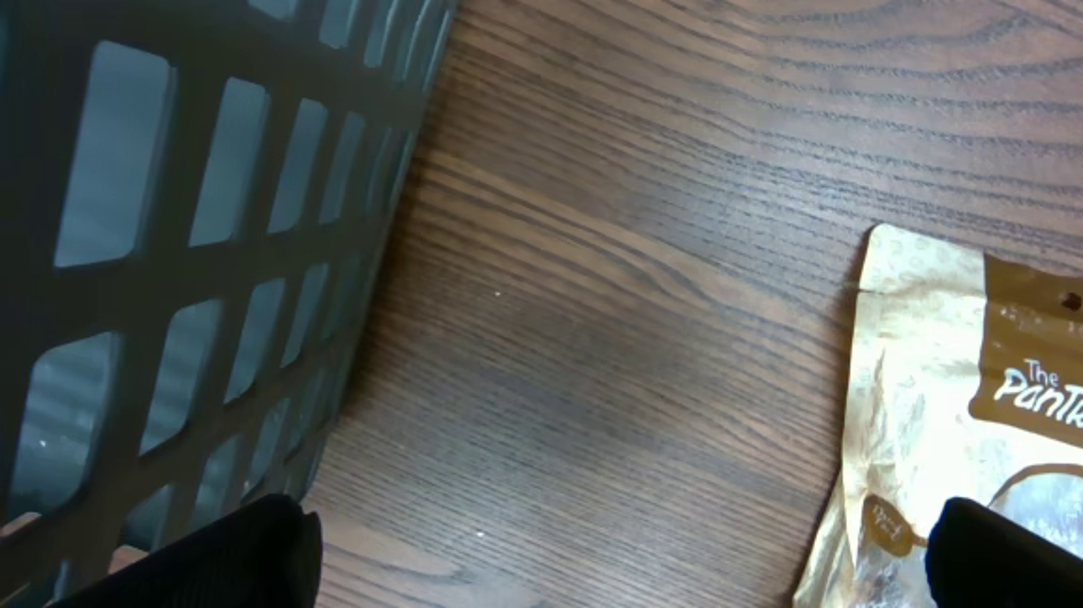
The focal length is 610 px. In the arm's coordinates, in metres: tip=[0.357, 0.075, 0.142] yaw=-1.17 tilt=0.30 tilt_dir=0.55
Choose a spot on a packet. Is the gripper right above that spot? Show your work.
Packet: at (1023, 398)
Spot straight below the gripper: (617, 339)
Error right in the picture ≈ 0.155 m
Error up in the picture ≈ -0.017 m
Picture right, in the arm's axes = (cos(yaw), sin(yaw)) = (cos(-1.17), sin(-1.17)) = (0.390, -0.921)
Picture up, in the arm's axes = (-sin(yaw), cos(yaw)) = (0.921, 0.390)
Move = error right · picture right + error up · picture up = 0.155 · (0.390, -0.921) + (-0.017) · (0.921, 0.390) = (0.045, -0.149) m
New position = tip + move = (0.357, 0.075) + (0.045, -0.149) = (0.402, -0.074) m
Length of the move = √(0.045² + (-0.149)²) = 0.156 m
Lined up (within 0.02 m)? 0.156 ≥ 0.02, so no
